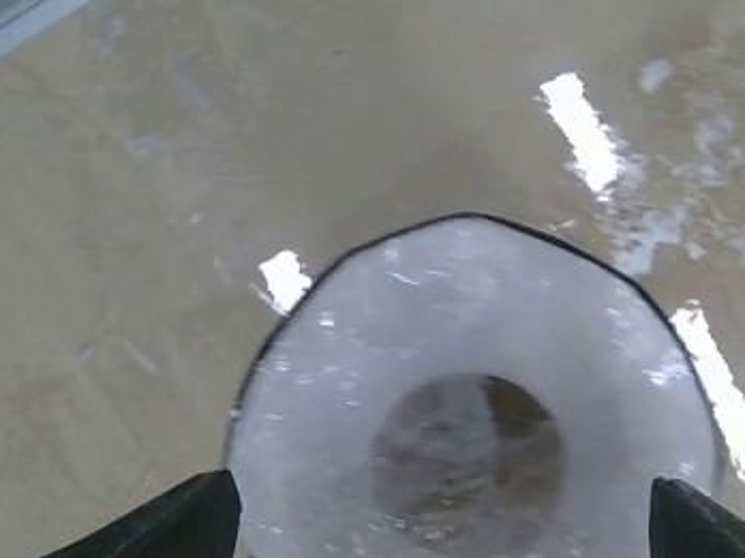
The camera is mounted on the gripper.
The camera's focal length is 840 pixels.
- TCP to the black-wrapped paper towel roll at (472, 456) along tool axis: 1.7 centimeters.
